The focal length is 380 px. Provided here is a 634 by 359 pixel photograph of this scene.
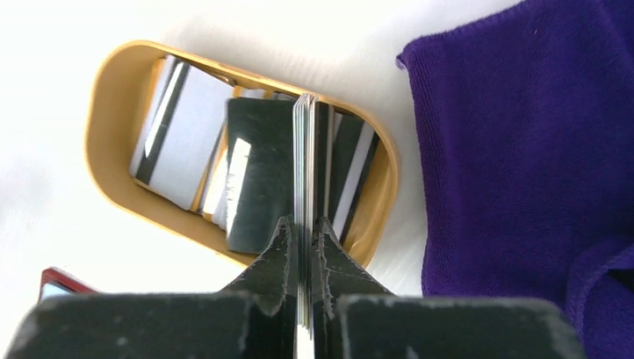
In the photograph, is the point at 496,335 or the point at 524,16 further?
the point at 524,16

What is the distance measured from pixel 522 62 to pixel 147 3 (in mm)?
236

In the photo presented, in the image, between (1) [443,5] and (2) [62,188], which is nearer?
(1) [443,5]

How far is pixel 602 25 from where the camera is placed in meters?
0.171

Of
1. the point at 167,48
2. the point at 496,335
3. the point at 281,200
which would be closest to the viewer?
the point at 496,335

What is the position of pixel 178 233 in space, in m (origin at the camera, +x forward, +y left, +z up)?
(0.224, 0.082, -0.032)

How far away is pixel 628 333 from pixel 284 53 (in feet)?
0.718

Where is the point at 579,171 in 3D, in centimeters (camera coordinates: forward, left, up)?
(18.9, -13.0, 0.4)

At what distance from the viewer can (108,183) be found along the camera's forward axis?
0.794 feet

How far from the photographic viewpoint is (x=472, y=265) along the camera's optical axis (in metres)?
0.205

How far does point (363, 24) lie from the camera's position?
21.5 centimetres

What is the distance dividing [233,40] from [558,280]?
0.231 metres

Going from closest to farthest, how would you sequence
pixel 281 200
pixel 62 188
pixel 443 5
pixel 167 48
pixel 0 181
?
pixel 281 200 → pixel 443 5 → pixel 167 48 → pixel 62 188 → pixel 0 181

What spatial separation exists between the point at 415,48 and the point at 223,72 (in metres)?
0.106

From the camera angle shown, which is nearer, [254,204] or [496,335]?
[496,335]

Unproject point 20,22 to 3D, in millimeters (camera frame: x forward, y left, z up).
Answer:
(294, 234, 124)

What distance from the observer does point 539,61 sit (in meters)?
0.183

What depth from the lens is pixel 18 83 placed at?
0.303 metres

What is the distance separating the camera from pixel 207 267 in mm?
268

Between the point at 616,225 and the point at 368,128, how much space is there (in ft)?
0.429

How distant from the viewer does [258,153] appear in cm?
18.3

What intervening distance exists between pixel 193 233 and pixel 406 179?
0.129 metres

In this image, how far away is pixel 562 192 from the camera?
0.632ft
